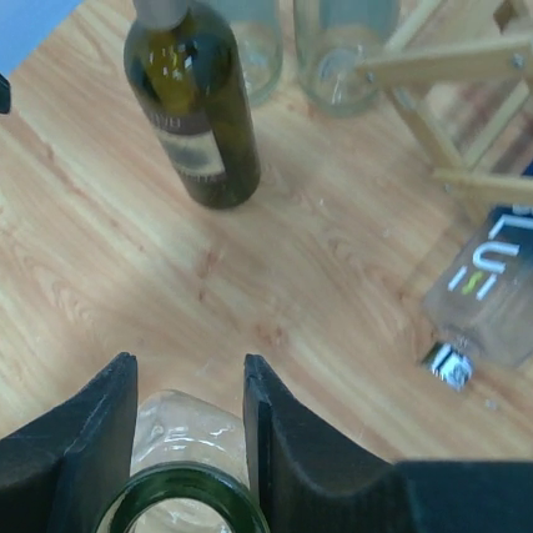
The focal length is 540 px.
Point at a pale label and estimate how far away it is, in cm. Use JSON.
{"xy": [184, 131], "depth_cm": 36.3}
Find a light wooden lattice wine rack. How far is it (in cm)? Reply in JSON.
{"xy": [532, 55], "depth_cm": 24.4}
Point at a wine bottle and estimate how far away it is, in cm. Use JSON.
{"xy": [180, 50], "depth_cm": 31.2}
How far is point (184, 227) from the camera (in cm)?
51.2
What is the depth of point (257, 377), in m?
0.12
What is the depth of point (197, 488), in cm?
9.7
